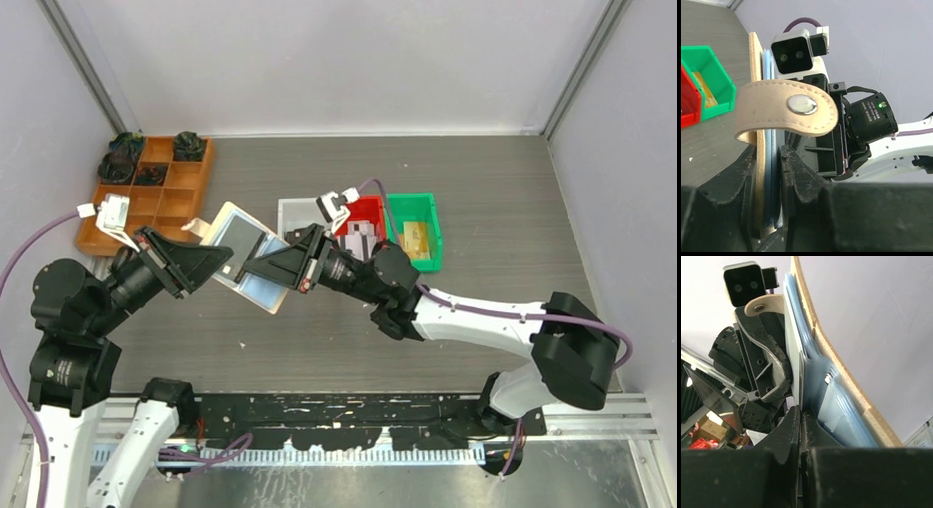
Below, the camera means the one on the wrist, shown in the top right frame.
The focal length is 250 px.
From the fingertips, the distance to the snap strap at [788, 112] comes to 4.2 cm.
